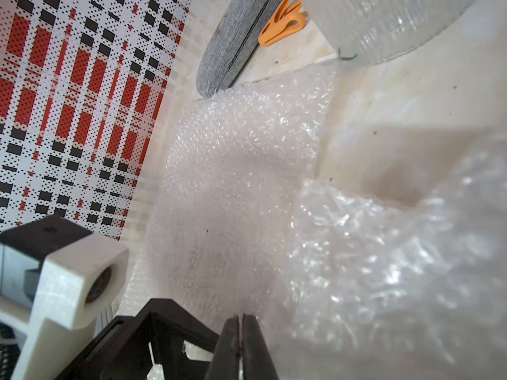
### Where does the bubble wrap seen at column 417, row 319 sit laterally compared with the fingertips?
Right 7.8 centimetres.

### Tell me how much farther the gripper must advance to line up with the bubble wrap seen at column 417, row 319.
0.8 centimetres.

